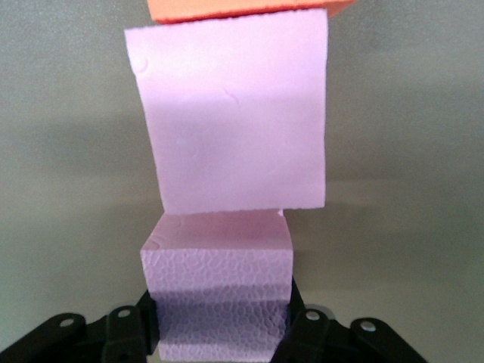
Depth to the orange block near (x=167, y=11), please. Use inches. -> 3.2 inches from the camera.
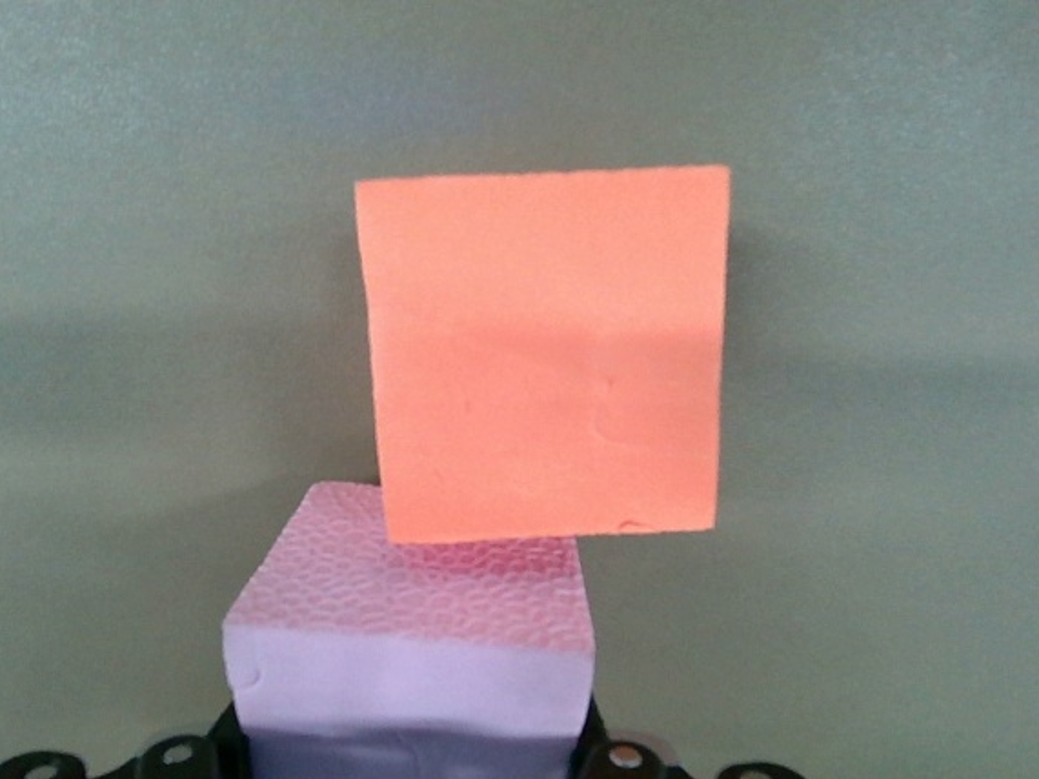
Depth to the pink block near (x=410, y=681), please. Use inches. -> 4.3 inches from the camera.
